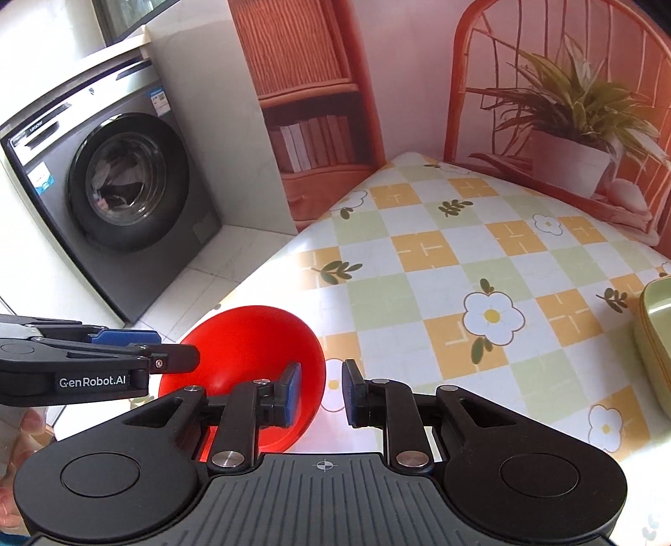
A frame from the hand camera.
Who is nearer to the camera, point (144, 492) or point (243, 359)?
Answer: point (144, 492)
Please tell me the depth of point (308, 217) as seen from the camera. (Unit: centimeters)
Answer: 68
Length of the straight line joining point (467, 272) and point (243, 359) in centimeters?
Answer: 21
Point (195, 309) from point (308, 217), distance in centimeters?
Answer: 63
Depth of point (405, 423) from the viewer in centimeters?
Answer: 7
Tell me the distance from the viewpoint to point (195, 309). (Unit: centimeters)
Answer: 108
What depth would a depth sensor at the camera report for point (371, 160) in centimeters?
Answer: 54
